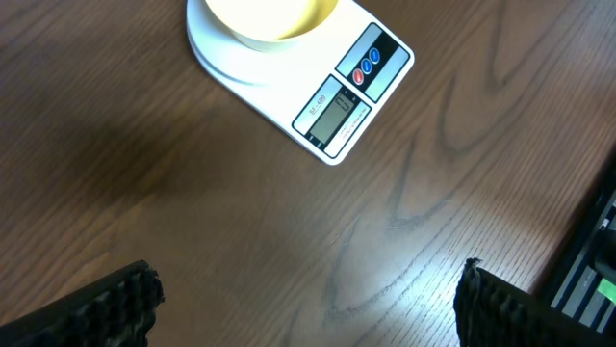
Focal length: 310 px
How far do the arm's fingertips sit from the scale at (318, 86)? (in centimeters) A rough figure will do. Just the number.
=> 25
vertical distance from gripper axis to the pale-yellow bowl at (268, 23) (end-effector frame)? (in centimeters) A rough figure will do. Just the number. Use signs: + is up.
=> +7
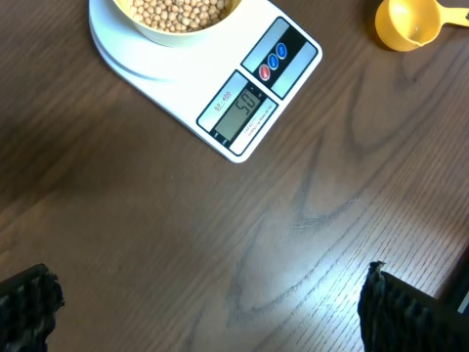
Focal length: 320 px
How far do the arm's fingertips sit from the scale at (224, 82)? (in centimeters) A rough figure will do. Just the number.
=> 25
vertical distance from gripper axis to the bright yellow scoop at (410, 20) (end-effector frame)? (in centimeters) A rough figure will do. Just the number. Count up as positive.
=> +7
